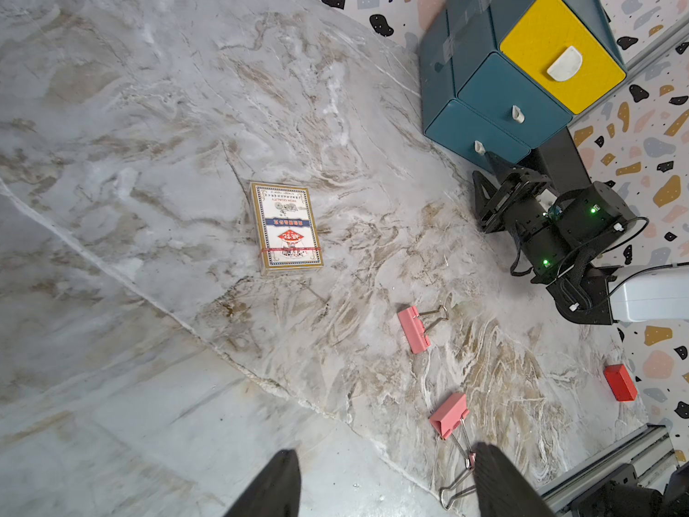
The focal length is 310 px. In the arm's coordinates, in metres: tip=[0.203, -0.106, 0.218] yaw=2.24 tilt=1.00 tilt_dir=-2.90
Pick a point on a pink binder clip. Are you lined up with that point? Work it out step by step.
Pink binder clip: at (414, 328)
Going straight down, the gripper lands at: (251, 442)
Gap right in the image ≈ 0.155 m
Gap up in the image ≈ 0.111 m
Image right, in the arm's axes = (cos(yaw), sin(yaw)) = (cos(2.24), sin(2.24)) = (-0.620, 0.784)
Image up, in the arm's axes = (-sin(yaw), cos(yaw)) = (-0.784, -0.620)
Move = gap right × image right + gap up × image up = 0.155 × (-0.620, 0.784) + 0.111 × (-0.784, -0.620) = (-0.183, 0.053) m
Target = tip + move = (0.203, -0.106) + (-0.183, 0.053) = (0.020, -0.053) m
Length of the move = √((-0.183)² + 0.053²) = 0.191 m
Lined up (within 0.02 m)? 0.191 ≥ 0.02, so no
